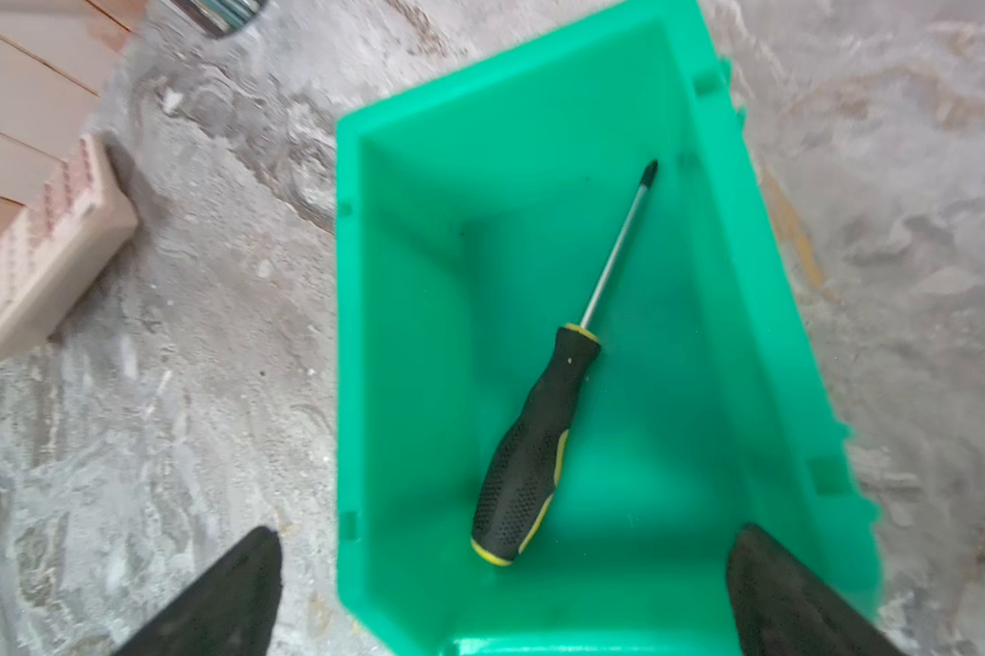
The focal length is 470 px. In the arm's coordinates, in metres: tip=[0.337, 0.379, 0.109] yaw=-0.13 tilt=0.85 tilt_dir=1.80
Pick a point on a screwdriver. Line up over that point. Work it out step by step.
Screwdriver: pixel (535, 447)
Going straight down, the gripper lands at: (604, 510)
Error right in the image ≈ -0.021 m
Error up in the image ≈ 0.020 m
Image right, in the arm's axes = (cos(yaw), sin(yaw)) = (cos(-0.13), sin(-0.13)) = (0.992, -0.130)
Image up, in the arm's axes = (-sin(yaw), cos(yaw)) = (0.130, 0.992)
Move = error right × image right + error up × image up = -0.021 × (0.992, -0.130) + 0.020 × (0.130, 0.992) = (-0.018, 0.023) m
Goal = tip + move = (0.337, 0.379) + (-0.018, 0.023) = (0.319, 0.402) m
Distance to move = √((-0.018)² + 0.023²) = 0.029 m
Already lined up (within 0.02 m)? 0.029 ≥ 0.02, so no
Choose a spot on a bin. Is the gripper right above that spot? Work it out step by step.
Bin: pixel (401, 346)
Going straight down, the gripper lands at: (604, 510)
Error right in the image ≈ -0.057 m
Error up in the image ≈ 0.051 m
Image right, in the arm's axes = (cos(yaw), sin(yaw)) = (cos(-0.13), sin(-0.13)) = (0.992, -0.130)
Image up, in the arm's axes = (-sin(yaw), cos(yaw)) = (0.130, 0.992)
Move = error right × image right + error up × image up = -0.057 × (0.992, -0.130) + 0.051 × (0.130, 0.992) = (-0.050, 0.058) m
Goal = tip + move = (0.337, 0.379) + (-0.050, 0.058) = (0.287, 0.437) m
Distance to move = √((-0.050)² + 0.058²) = 0.077 m
Lined up (within 0.02 m)? 0.077 ≥ 0.02, so no
